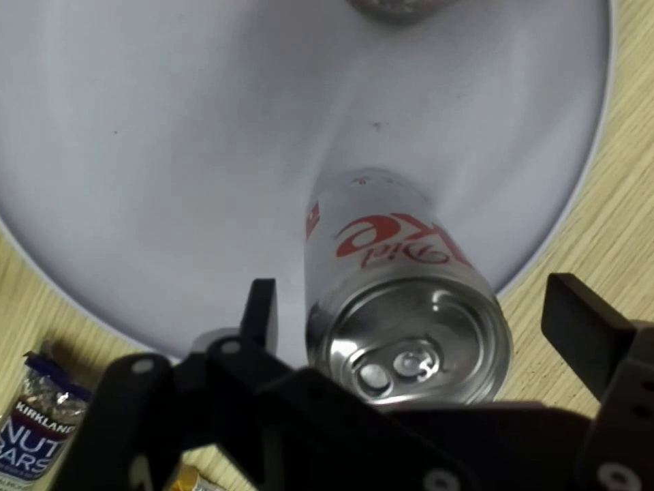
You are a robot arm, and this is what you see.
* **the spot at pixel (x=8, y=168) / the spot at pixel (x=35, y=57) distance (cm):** 4.9
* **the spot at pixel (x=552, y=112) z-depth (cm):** 21.1
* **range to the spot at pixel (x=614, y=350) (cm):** 12.3
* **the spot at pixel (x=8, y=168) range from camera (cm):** 21.1
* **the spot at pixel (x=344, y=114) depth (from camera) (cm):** 21.3
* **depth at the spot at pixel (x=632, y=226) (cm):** 23.6
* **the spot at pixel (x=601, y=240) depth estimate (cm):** 23.8
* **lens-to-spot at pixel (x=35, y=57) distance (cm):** 20.2
